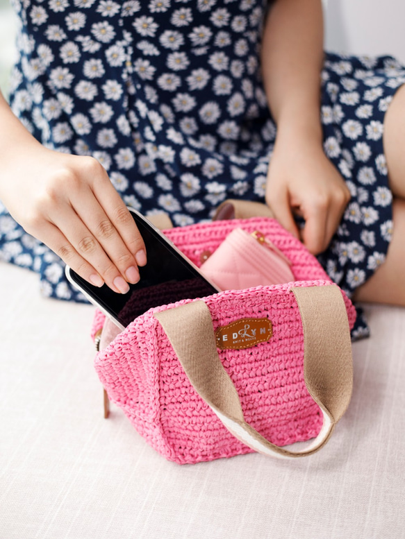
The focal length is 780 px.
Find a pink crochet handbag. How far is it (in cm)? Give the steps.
Pixel: (236, 359)
Edge pixels: (115, 403), (355, 315)
Apparent span = √((355 − 115)² + (403 − 315)²) = 256 px
Physical span ≈ 19.7 cm
Depth = focal length × physical span / apparent span = 780 × 19.7 / 256 = 60.0 cm
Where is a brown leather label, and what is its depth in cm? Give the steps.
Pixel: (244, 334)
Edge pixels: (216, 339), (272, 327)
Apparent span = √((272 − 216)² + (339 − 327)²) = 57 px
Physical span ≈ 4.4 cm
Depth = focal length × physical span / apparent span = 780 × 4.4 / 57 = 60.2 cm
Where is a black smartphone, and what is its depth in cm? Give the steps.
Pixel: (152, 281)
Edge pixels: (89, 300), (194, 265)
Apparent span = √((194 − 89)² + (300 − 265)²) = 111 px
Physical span ≈ 8.9 cm
Depth = focal length × physical span / apparent span = 780 × 8.9 / 111 = 62.5 cm
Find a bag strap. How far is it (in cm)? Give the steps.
Pixel: (315, 363)
Edge pixels: (179, 359), (351, 366)
Apparent span = √((351 − 179)² + (366 − 359)²) = 172 px
Physical span ≈ 13.0 cm
Depth = focal length × physical span / apparent span = 780 × 13.0 / 172 = 59.0 cm
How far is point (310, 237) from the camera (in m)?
0.720
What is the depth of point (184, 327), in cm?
56.7
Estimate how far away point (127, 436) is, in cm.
64.7
